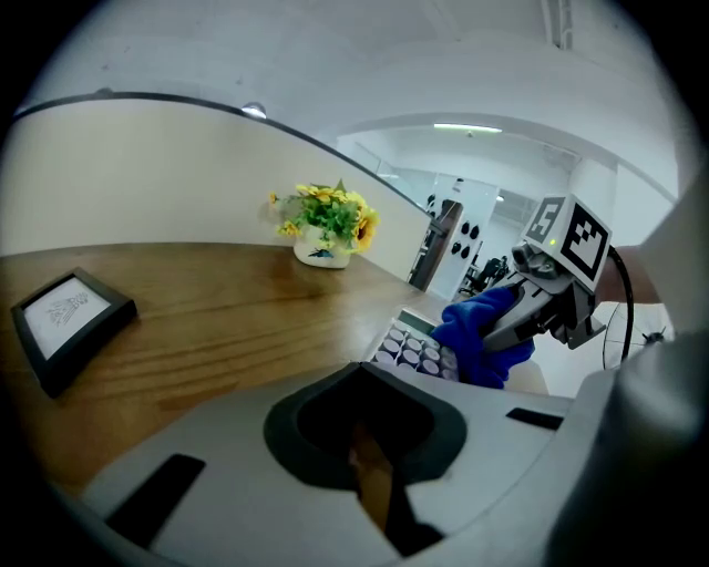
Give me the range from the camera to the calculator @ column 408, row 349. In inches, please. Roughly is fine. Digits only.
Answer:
6
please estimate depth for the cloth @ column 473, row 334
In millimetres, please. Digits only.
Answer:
152
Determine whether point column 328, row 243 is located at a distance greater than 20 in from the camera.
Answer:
no
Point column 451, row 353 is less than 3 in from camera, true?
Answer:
no
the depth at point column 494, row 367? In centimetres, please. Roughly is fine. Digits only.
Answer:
14
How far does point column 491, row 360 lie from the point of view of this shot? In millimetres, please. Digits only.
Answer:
141
